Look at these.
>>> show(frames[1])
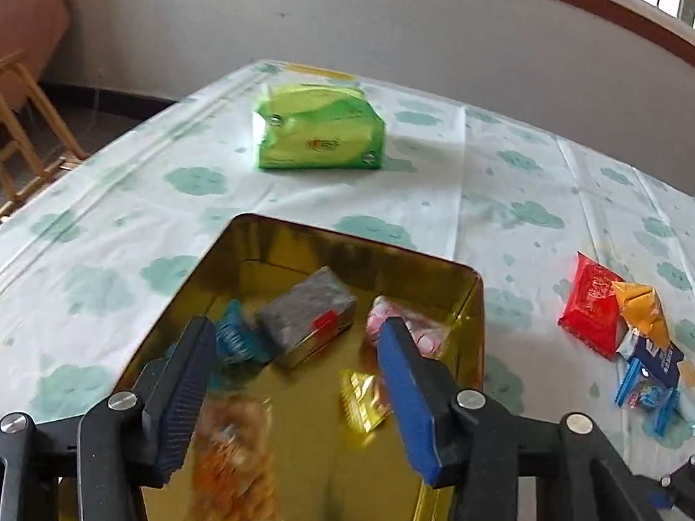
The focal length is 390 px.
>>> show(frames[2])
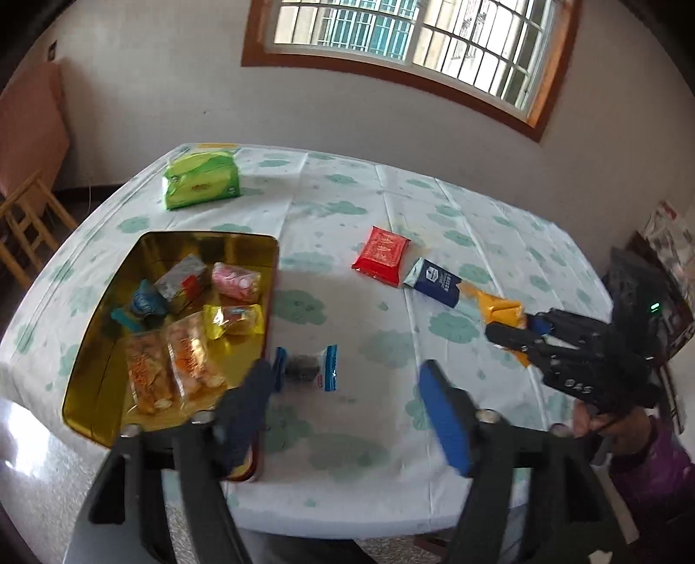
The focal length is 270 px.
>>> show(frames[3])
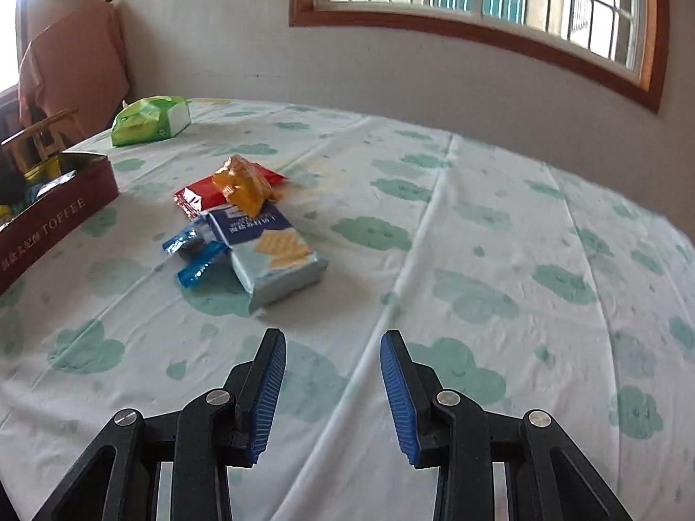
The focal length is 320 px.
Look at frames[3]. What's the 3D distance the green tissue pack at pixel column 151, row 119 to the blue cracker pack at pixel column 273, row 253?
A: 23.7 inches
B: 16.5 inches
B
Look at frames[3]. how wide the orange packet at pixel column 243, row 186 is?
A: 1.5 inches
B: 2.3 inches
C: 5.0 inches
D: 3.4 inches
A
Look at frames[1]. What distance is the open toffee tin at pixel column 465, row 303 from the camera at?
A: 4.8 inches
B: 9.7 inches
B
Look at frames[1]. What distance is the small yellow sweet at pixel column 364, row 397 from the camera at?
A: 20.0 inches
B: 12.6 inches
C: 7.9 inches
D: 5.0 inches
C
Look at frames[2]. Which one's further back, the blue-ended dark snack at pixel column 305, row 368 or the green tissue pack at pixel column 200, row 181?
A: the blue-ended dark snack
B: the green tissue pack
B
